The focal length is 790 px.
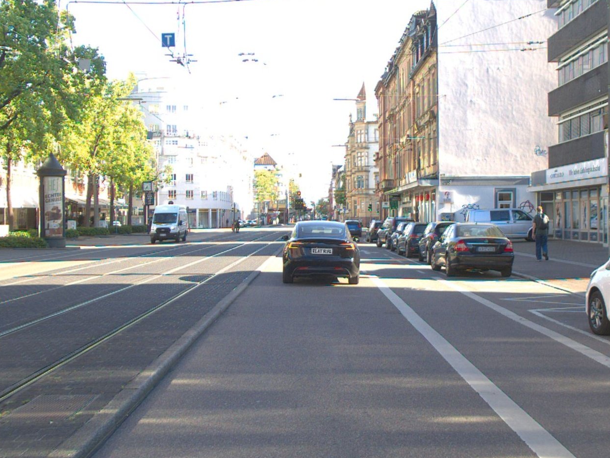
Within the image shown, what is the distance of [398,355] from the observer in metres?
8.77

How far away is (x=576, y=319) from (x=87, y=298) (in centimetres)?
851

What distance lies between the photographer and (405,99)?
68123mm

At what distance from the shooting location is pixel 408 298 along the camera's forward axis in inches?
600

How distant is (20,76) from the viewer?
140 feet

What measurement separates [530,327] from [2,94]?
41.2 m

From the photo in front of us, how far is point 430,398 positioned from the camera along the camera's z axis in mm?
6615

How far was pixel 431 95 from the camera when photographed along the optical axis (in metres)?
55.8

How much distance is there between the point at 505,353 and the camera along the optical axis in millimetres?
8972

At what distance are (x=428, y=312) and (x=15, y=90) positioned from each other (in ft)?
127

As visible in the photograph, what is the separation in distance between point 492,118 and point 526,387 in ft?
156

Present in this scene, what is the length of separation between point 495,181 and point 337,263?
37.1 metres

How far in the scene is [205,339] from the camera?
9727 millimetres

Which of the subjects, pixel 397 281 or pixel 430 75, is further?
pixel 430 75

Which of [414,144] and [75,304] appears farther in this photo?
[414,144]

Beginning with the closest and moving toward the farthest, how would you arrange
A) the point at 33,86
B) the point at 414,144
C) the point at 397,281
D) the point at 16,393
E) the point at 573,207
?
the point at 16,393
the point at 397,281
the point at 573,207
the point at 33,86
the point at 414,144

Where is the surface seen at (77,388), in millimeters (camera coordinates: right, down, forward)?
(-1895, 1264, 6686)

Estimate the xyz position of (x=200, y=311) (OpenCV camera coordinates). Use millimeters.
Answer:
(-1550, 1180, 11899)

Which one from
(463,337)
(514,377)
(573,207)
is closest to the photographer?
(514,377)

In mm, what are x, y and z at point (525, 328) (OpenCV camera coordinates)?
(3146, 1348, 11175)

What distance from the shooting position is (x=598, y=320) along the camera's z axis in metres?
11.1

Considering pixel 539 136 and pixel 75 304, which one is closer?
pixel 75 304

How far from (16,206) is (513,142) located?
39.2 meters
